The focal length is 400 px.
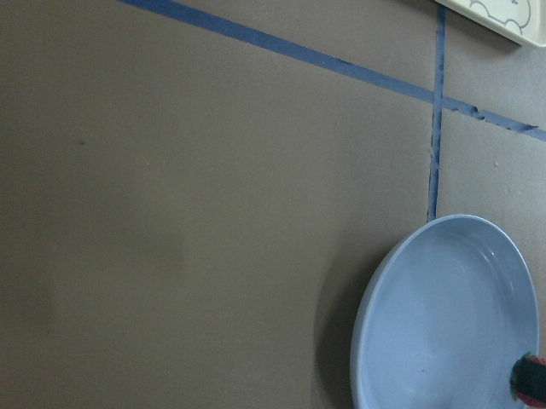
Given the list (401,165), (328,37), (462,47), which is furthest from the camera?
(462,47)

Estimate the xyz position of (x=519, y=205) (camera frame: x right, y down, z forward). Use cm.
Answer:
(23.2, -0.1, 37.3)

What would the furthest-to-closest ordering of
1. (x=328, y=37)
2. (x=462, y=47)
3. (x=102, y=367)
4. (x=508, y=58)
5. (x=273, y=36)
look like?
(x=508, y=58) → (x=462, y=47) → (x=328, y=37) → (x=273, y=36) → (x=102, y=367)

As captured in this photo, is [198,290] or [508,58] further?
[508,58]

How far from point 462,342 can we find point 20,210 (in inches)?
12.84

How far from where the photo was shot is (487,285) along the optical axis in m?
0.340

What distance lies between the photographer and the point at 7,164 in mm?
182

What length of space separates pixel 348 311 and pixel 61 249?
182mm

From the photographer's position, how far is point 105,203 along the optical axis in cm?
20.2

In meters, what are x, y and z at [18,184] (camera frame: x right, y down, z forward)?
(-0.119, -0.010, 0.184)

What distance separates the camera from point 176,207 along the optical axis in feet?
0.718

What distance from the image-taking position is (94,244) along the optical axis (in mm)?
199

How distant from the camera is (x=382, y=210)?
0.956 ft

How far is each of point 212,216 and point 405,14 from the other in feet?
0.724

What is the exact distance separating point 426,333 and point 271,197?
167 mm

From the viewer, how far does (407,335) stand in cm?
29.4

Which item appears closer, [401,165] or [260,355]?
[260,355]

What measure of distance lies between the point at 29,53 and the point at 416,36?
26.7 cm

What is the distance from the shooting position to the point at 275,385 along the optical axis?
246mm

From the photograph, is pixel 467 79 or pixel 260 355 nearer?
pixel 260 355

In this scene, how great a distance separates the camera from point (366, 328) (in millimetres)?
246

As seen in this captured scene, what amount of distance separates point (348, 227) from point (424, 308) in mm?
94

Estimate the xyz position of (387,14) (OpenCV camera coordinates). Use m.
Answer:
(0.086, -0.144, 0.298)
